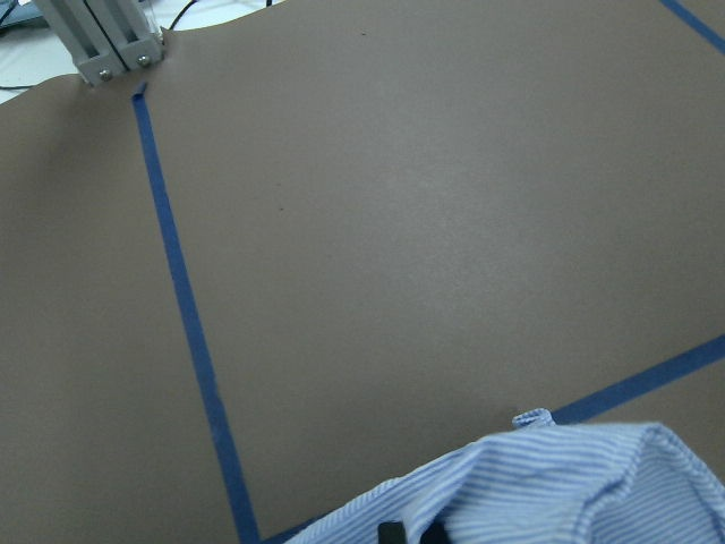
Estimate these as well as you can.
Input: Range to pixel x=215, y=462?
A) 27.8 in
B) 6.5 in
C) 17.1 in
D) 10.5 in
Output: D
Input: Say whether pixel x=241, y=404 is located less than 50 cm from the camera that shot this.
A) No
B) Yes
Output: B
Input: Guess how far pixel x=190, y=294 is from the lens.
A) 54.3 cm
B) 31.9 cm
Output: B
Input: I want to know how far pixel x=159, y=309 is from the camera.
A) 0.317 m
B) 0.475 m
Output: A
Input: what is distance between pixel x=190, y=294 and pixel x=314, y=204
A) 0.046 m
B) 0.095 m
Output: B
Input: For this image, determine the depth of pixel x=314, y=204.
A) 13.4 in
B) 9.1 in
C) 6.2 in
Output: A
